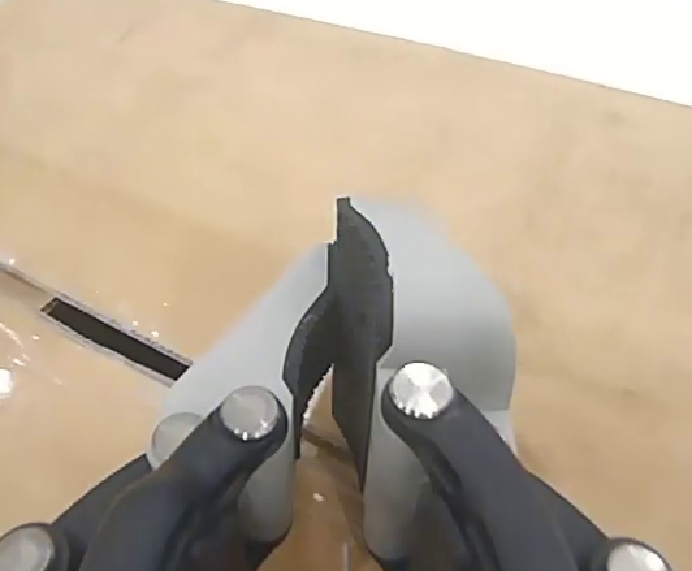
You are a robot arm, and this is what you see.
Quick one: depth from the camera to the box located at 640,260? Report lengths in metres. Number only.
0.141
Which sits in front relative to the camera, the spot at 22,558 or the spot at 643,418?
spot at 22,558
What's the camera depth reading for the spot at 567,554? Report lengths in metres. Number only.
0.069
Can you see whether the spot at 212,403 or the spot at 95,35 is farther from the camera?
spot at 95,35
